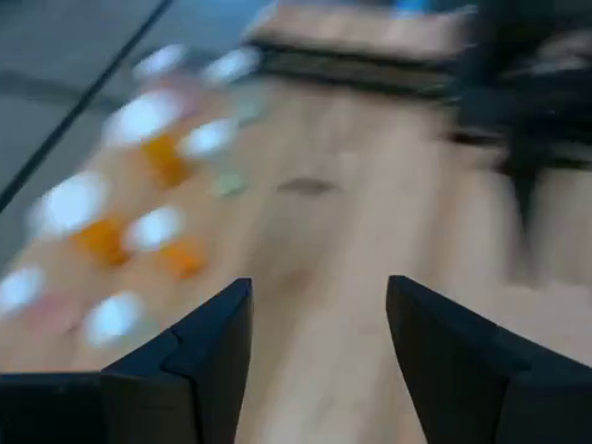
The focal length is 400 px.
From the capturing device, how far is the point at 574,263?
0.415 m

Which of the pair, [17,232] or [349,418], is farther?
[17,232]

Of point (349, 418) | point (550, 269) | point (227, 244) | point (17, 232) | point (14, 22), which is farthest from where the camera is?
point (14, 22)

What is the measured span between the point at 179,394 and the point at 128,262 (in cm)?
28.7

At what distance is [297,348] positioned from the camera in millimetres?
409

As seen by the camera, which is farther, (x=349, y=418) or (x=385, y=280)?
(x=385, y=280)

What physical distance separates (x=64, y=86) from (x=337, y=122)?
206.9 cm

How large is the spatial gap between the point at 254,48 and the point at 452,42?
0.303m

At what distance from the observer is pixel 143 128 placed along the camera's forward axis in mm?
295

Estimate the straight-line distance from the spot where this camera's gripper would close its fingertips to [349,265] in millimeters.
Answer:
344

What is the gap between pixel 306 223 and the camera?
0.483m

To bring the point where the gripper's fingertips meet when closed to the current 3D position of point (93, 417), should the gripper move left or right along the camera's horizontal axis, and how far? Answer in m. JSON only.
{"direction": "left", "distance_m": 0.025}

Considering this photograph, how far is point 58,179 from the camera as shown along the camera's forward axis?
5.667 feet

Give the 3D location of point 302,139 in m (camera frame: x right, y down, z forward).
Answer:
(0.009, -0.112, 0.550)

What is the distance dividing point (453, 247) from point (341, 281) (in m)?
0.129

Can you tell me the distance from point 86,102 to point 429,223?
6.671ft

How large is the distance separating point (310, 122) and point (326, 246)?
195mm

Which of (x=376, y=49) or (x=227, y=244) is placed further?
(x=376, y=49)

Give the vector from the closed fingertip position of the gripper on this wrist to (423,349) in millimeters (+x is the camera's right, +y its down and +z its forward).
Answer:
(20, 7, -25)

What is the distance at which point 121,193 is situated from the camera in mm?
353

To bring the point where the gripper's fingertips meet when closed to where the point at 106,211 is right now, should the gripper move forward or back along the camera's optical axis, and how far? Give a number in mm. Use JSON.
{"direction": "forward", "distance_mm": 159}

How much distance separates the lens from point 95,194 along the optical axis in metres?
0.268

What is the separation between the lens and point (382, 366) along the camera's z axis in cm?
38.9

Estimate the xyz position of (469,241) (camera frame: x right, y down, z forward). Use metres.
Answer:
(0.190, 0.021, 0.443)

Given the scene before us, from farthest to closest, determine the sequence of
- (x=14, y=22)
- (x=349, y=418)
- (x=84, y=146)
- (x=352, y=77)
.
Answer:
1. (x=14, y=22)
2. (x=84, y=146)
3. (x=352, y=77)
4. (x=349, y=418)

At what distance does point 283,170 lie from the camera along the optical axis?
1.731 ft

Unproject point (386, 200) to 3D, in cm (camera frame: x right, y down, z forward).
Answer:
(10.8, -2.6, 48.4)
